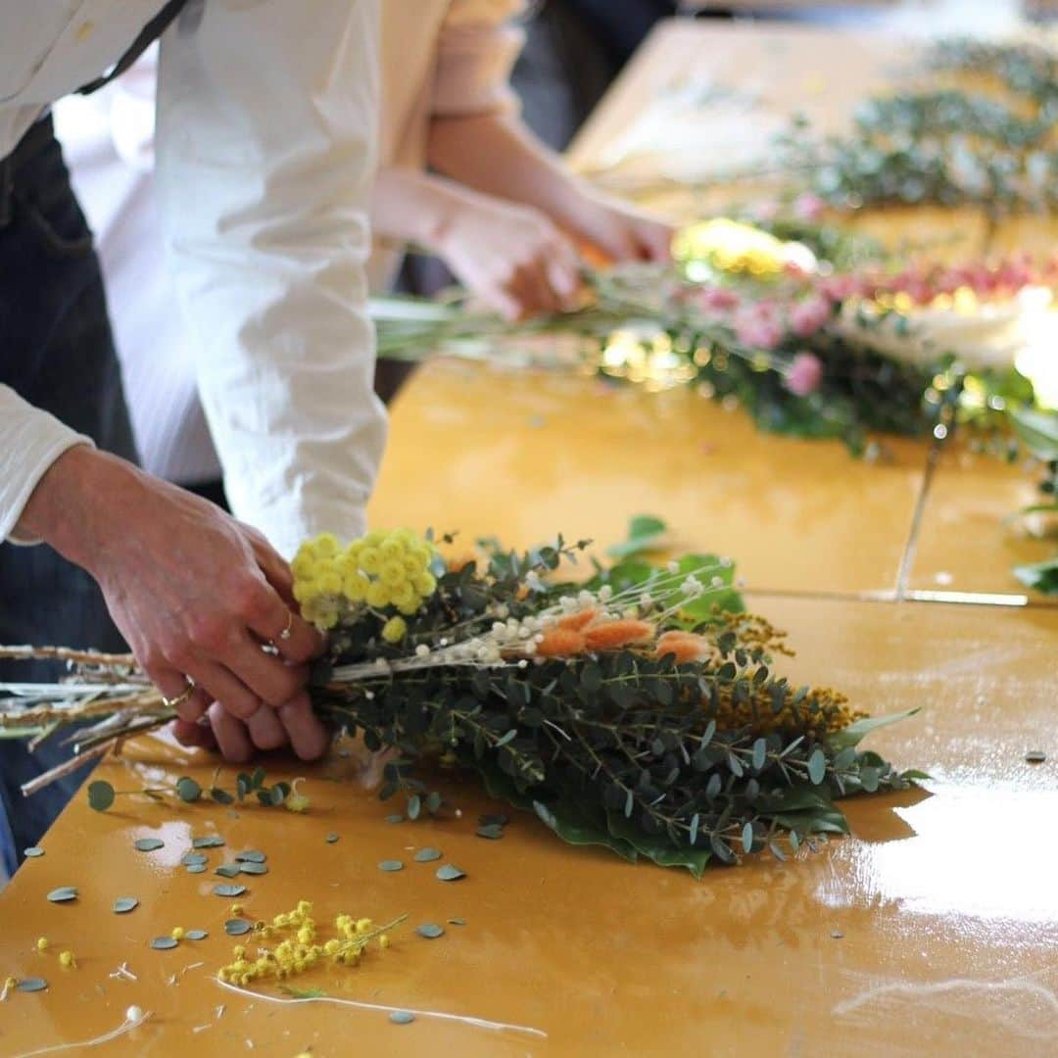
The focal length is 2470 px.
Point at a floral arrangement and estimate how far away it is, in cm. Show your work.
Position in the image: (776, 328)
Edges: (379, 317), (1024, 333)
Apparent span = √((1024 − 379)² + (333 − 317)²) = 645 px
Physical span ≈ 44.1 cm
Distance = focal length × physical span / apparent span = 2470 × 44.1 / 645 = 168.9 cm
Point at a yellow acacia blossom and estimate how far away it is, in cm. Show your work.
Position in the image: (303, 944)
Edges: (218, 973), (402, 920)
Apparent span = √((402 − 218)² + (973 − 920)²) = 191 px
Physical span ≈ 8.0 cm
Distance = focal length × physical span / apparent span = 2470 × 8.0 / 191 = 103.5 cm
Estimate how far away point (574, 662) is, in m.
1.120
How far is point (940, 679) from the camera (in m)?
1.246
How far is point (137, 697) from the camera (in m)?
1.201
